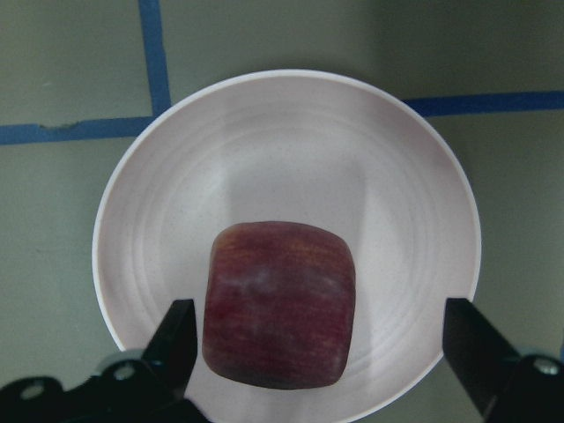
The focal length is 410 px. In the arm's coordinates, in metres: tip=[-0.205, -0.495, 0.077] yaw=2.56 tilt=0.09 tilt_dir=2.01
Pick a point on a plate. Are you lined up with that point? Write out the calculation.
Plate: at (291, 150)
Going straight down, the gripper lands at: (318, 309)
Gap right in the picture ~ -0.005 m
Gap up in the picture ~ 0.054 m
Picture right, in the arm's axes = (cos(yaw), sin(yaw)) = (cos(2.56), sin(2.56)) = (-0.836, 0.549)
Picture up, in the arm's axes = (-sin(yaw), cos(yaw)) = (-0.549, -0.836)
Move = gap right * picture right + gap up * picture up = -0.005 * (-0.836, 0.549) + 0.054 * (-0.549, -0.836) = (-0.025, -0.048) m
Goal = tip + move = (-0.205, -0.495) + (-0.025, -0.048) = (-0.230, -0.543) m
Distance to move = sqrt((-0.025)**2 + (-0.048)**2) = 0.054 m
Lined up (within 0.02 m)? 0.054 >= 0.02, so no
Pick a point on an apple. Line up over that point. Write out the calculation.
Apple: at (278, 317)
Going straight down, the gripper lands at: (318, 309)
Gap right in the picture ~ -0.015 m
Gap up in the picture ~ -0.003 m
Picture right, in the arm's axes = (cos(yaw), sin(yaw)) = (cos(2.56), sin(2.56)) = (-0.836, 0.549)
Picture up, in the arm's axes = (-sin(yaw), cos(yaw)) = (-0.549, -0.836)
Move = gap right * picture right + gap up * picture up = -0.015 * (-0.836, 0.549) + (-0.003) * (-0.549, -0.836) = (0.014, -0.006) m
Goal = tip + move = (-0.205, -0.495) + (0.014, -0.006) = (-0.191, -0.501) m
Distance to move = sqrt(0.014**2 + (-0.006)**2) = 0.015 m
Already lined up (within 0.02 m)? 0.015 < 0.02, so yes
